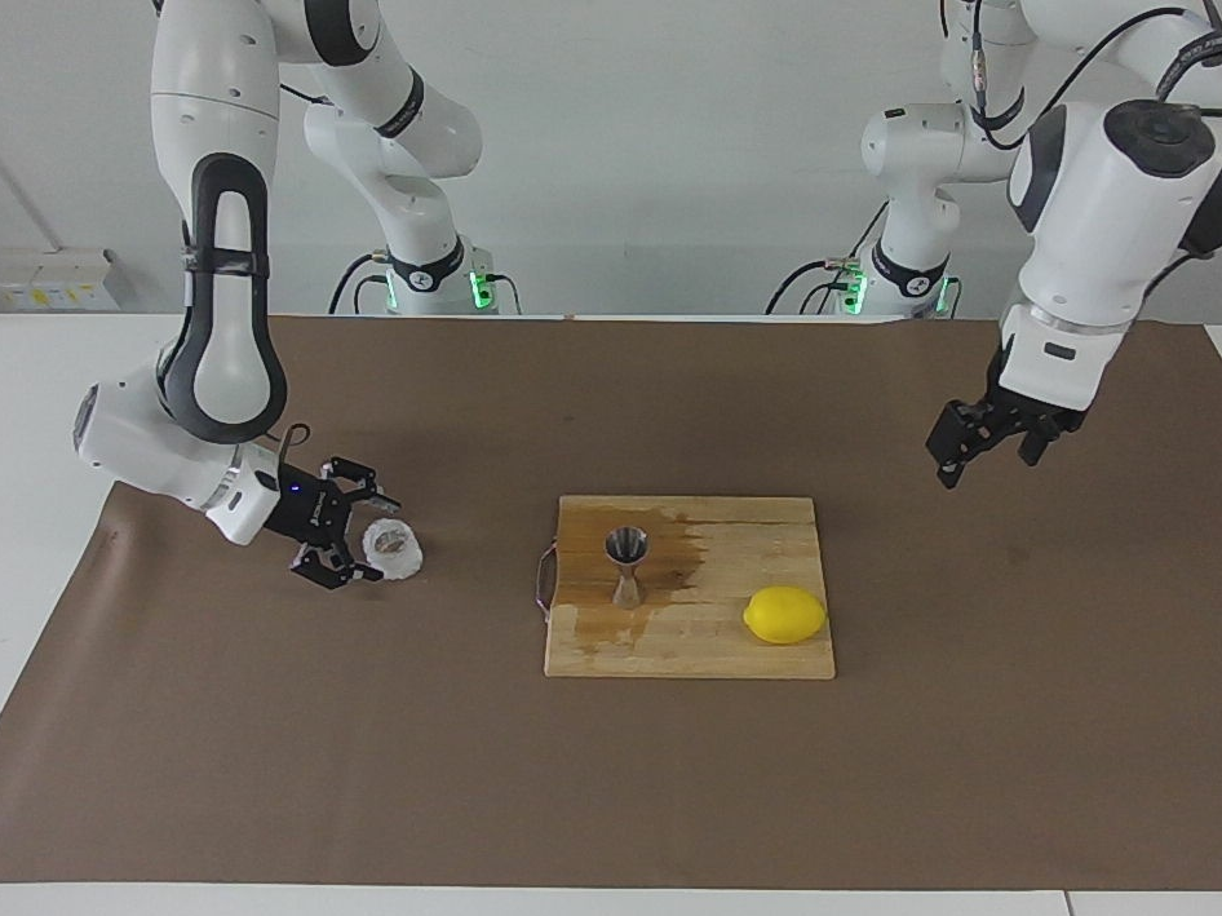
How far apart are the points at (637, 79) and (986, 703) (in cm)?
131.5
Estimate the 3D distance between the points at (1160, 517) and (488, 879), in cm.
93.3
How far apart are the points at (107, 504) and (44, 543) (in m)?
0.081
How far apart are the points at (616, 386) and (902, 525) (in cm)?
44.6
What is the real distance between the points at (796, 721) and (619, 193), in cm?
130.5
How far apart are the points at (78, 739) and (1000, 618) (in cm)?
104.4
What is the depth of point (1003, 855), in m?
0.795
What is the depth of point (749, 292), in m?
2.041
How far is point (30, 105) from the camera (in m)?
1.596
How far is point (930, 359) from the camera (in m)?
1.197
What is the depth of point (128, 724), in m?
0.863
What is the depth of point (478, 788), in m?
0.830
